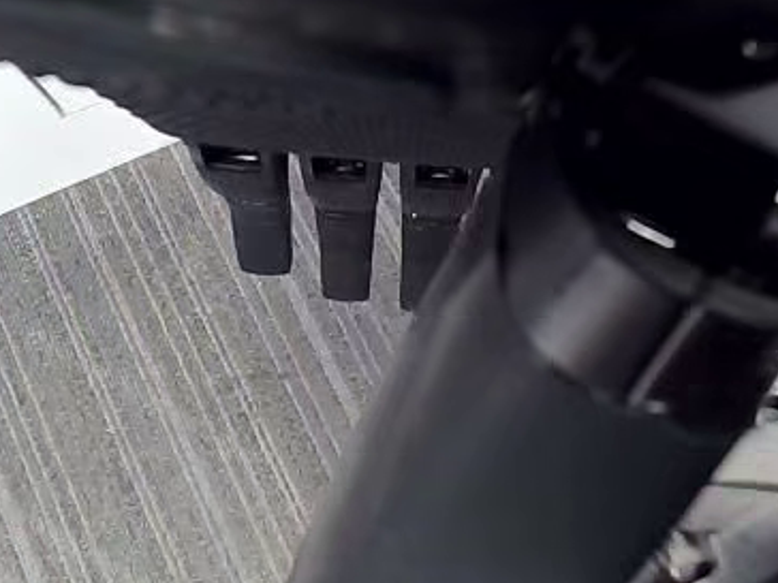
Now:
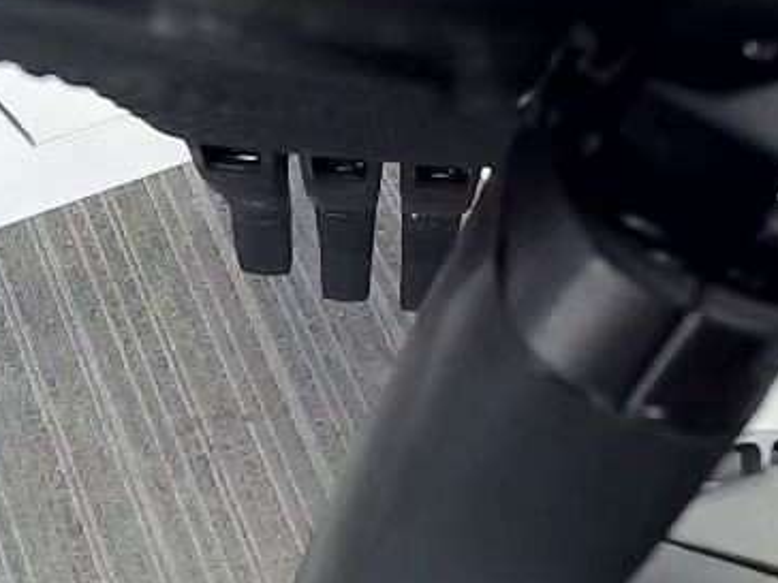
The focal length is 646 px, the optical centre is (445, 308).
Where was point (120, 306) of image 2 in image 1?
[155, 272]
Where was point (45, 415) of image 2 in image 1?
[91, 379]
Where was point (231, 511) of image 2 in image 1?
[273, 465]
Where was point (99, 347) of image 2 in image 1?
[137, 312]
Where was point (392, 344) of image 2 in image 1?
hidden
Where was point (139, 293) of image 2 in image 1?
[173, 259]
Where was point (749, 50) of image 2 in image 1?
on the gripper
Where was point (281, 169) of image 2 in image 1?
on the gripper
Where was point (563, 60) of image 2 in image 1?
on the gripper
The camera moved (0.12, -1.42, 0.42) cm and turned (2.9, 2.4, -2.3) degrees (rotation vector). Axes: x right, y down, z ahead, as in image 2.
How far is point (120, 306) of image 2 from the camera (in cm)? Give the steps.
Match in image 1: (155, 272)
Lens distortion: small
With the camera's turn undone = (155, 272) rotated by (-2.9, -2.4, 2.3) degrees = (124, 292)
Parallax in y = 292 - 306 = -14 px
Pixels from centre = 292 - 308 = -16 px
Depth = (focal length × move down - pixels from centre × move ahead) / parallax = (646 × (-1.42) - (-16) × 0.42) / (-14) = (-917.32 - (-6.72)) / (-14) = -910.6 / (-14) = 65.0 cm
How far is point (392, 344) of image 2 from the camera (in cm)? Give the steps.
Match in image 1: hidden, so can't triangulate
Estimated depth ≈ 66.6 cm
